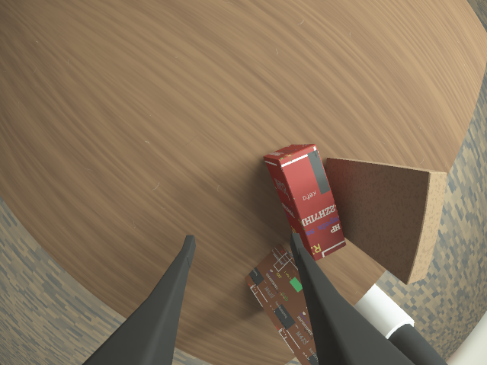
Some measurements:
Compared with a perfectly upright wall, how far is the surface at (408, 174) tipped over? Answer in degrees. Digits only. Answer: 0
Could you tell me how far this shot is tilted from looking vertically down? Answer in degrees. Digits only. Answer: 10
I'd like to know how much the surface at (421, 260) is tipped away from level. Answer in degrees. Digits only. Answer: 0
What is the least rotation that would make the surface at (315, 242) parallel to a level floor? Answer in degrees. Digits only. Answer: 0
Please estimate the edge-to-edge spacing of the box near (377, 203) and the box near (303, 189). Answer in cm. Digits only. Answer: 0.6
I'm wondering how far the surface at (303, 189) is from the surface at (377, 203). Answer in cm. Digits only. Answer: 6.6
